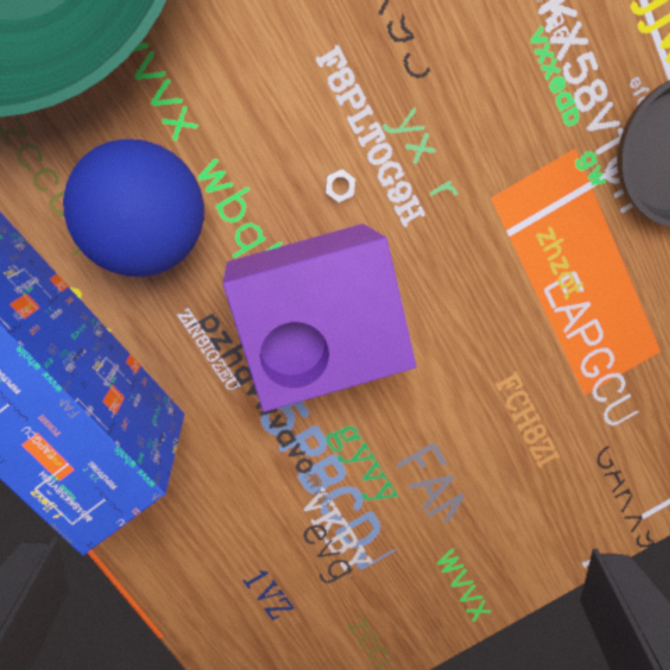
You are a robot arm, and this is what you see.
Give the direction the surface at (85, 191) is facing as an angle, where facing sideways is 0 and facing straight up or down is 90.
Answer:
53°
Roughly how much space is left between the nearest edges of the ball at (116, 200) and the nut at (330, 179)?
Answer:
5.8 centimeters
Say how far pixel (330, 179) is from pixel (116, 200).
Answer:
10.0 centimeters
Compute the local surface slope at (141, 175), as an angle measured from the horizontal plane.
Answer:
36°
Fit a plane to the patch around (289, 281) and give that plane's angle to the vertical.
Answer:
90°
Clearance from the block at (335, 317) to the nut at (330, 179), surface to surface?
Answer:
1.4 centimeters
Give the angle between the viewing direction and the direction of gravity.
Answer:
18°
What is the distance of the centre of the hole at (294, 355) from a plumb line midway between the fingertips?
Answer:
0.8 centimeters
